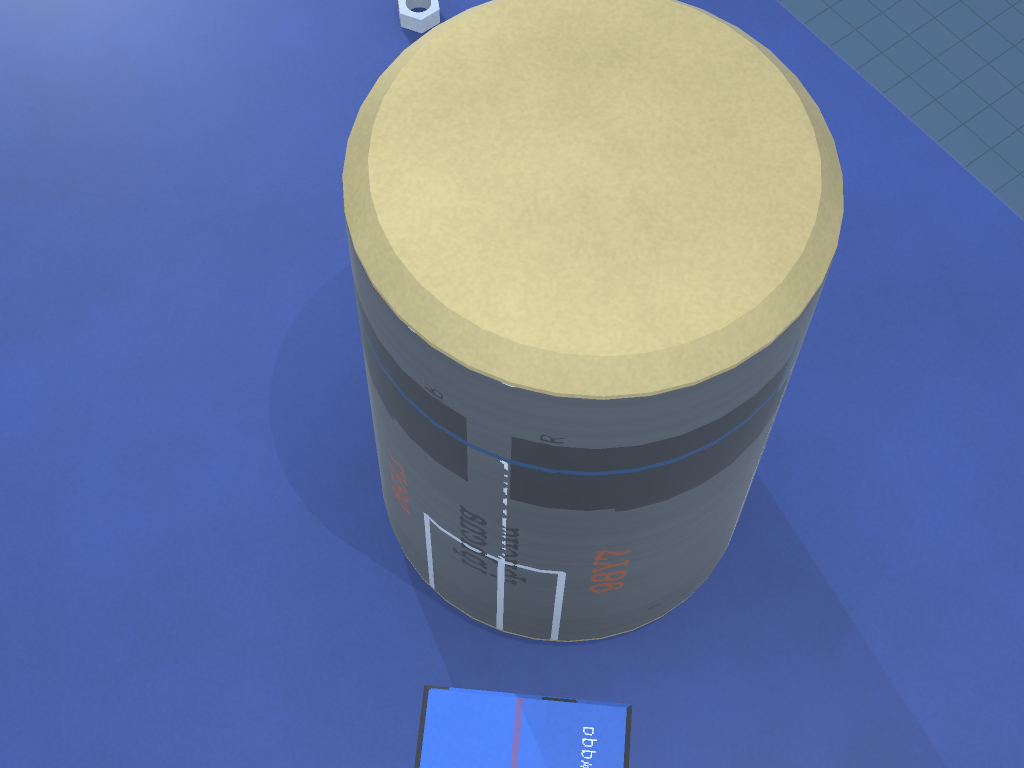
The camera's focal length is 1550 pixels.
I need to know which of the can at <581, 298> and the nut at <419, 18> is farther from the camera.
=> the nut
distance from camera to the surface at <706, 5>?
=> 384 mm
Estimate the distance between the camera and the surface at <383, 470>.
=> 289 mm
